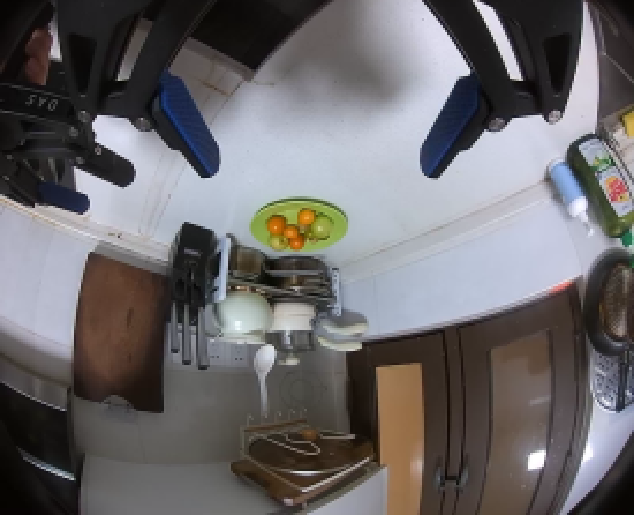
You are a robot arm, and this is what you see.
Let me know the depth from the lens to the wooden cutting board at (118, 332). ~17.2 inches.
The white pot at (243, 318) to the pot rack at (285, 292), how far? ~5.7 inches.
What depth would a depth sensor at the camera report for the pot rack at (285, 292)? ~25.3 inches.
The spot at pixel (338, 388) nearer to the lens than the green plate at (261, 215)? No.
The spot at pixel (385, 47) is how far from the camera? ~8.2 inches.
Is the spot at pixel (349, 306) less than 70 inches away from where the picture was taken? Yes.
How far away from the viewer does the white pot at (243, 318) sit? ~21.2 inches.
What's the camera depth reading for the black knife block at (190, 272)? ~19.8 inches.
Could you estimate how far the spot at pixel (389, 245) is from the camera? ~27.4 inches.
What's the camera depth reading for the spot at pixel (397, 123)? ~12.5 inches.
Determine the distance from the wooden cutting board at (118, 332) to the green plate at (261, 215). ~19.2 inches.
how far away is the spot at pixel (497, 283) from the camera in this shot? ~18.3 inches.
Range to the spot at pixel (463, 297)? ~20.6 inches.
